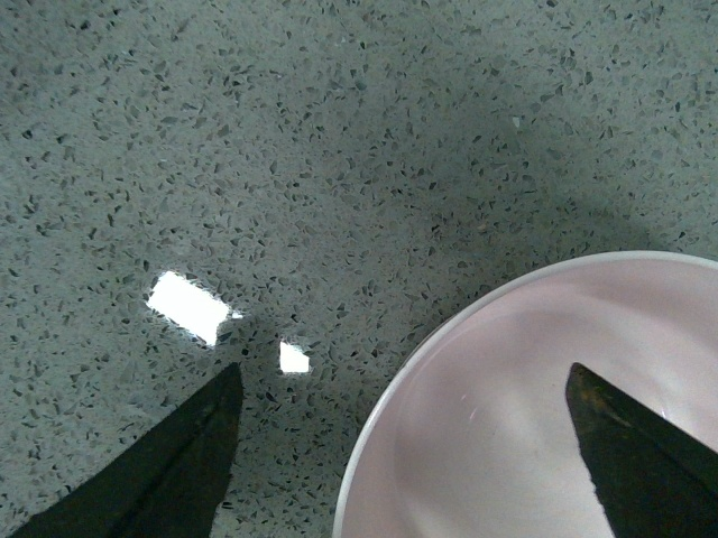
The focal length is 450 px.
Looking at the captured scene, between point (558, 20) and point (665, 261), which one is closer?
point (665, 261)

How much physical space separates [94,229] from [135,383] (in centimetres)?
4.4

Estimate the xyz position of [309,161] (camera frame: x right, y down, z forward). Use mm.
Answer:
(-14, -31, 122)

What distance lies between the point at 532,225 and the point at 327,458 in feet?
0.287

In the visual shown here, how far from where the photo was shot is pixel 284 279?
123mm

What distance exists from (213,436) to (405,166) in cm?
8.2

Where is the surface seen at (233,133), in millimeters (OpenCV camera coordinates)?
(-34, -38, 120)

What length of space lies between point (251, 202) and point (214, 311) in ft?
0.103

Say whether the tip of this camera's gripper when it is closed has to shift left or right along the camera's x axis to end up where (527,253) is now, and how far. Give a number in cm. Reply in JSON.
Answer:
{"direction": "right", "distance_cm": 3.9}

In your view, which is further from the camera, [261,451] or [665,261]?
[261,451]

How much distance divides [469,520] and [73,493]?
0.103 meters

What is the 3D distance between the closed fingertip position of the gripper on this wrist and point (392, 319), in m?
0.026

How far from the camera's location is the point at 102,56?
0.386 ft

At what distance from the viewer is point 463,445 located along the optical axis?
0.411 ft

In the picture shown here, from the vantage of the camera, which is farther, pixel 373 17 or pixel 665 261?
pixel 373 17

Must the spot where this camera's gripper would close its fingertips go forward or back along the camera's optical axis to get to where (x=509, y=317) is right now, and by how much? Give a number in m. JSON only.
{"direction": "forward", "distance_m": 0.023}

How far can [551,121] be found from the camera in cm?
12.4

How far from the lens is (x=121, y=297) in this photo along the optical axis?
12.1cm

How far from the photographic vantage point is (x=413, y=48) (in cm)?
12.1

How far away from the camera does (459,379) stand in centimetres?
12.4

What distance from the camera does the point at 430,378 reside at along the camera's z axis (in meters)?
0.124

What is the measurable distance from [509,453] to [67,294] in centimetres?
13.0

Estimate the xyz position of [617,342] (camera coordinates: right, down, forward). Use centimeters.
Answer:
(7.1, 1.9, 12.3)

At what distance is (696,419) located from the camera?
12.2 cm

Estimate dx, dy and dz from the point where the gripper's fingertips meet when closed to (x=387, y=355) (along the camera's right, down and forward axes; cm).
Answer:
(0.0, 0.0, 2.4)
